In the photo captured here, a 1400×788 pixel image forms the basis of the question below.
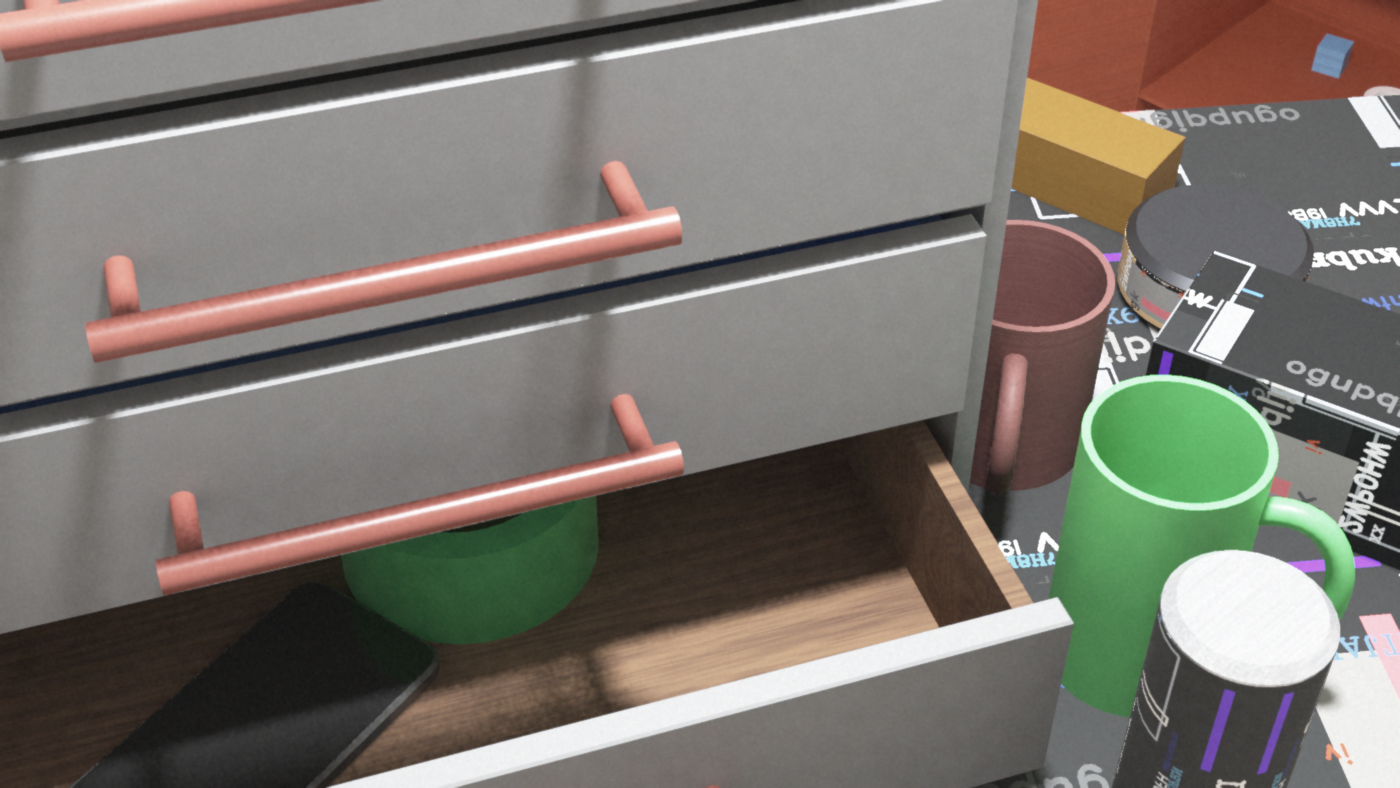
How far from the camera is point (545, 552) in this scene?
2.257 ft

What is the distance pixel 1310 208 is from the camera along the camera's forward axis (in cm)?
92.4

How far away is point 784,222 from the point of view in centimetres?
57.9

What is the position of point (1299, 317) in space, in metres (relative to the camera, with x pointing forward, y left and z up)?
(0.755, -0.244, 0.031)

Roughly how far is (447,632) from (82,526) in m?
0.168

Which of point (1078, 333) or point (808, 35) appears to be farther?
point (1078, 333)

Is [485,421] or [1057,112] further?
[1057,112]

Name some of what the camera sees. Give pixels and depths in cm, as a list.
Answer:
- block (1091,157): 89.3 cm

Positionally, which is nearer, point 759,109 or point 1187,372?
point 759,109

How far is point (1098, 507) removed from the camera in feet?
2.095

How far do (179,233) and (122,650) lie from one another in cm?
24.8

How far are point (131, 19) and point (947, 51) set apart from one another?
0.242m

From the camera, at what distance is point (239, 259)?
524 mm

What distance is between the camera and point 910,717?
61.6cm

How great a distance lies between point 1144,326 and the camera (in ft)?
2.813

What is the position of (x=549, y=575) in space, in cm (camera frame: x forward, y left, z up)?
(69.8, 5.7, -6.8)

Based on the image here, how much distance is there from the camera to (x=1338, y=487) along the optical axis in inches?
29.05

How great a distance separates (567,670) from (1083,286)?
0.267 meters
